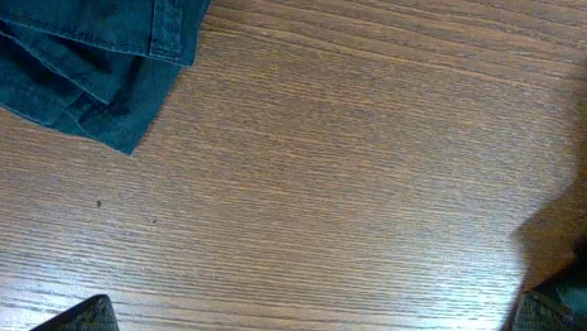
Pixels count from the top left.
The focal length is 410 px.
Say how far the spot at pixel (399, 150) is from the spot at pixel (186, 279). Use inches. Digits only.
5.3
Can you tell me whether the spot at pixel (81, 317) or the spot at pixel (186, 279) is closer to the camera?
spot at pixel (81, 317)
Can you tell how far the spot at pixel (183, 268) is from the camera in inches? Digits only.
9.0
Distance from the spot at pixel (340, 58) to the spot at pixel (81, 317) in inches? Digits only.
6.1
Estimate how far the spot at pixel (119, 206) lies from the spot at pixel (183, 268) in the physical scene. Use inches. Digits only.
1.9
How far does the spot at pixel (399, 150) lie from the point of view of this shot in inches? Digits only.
8.2
